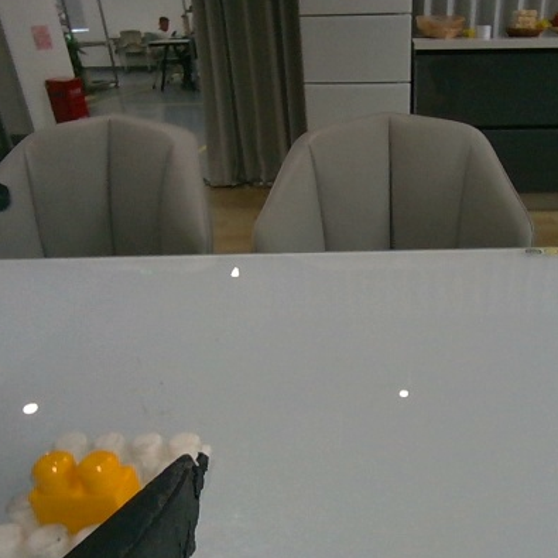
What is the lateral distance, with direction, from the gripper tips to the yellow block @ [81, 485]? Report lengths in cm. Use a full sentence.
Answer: To line the gripper up with the yellow block @ [81, 485], it needs to move 19.8 centimeters to the left.
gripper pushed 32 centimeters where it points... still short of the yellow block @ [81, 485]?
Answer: No
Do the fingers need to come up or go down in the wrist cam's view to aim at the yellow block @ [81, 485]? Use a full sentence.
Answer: Seen from the hand camera, aiming at the yellow block @ [81, 485] calls for a shift down.
